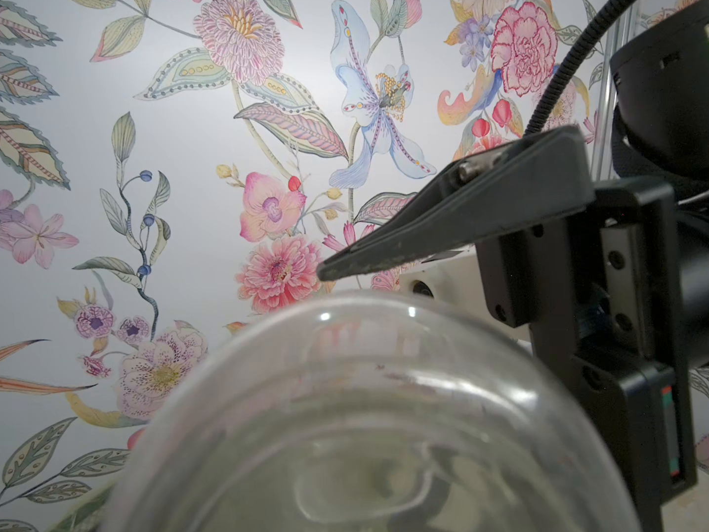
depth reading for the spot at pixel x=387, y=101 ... 20 inches
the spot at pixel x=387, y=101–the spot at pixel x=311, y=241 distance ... 9 inches
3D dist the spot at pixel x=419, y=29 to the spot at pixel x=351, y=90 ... 6 inches
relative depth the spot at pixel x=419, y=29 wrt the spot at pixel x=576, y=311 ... 16 inches
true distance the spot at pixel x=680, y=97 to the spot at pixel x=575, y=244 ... 3 inches
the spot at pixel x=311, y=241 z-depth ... 19 inches
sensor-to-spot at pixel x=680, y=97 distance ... 4 inches
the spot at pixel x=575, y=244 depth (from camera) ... 4 inches
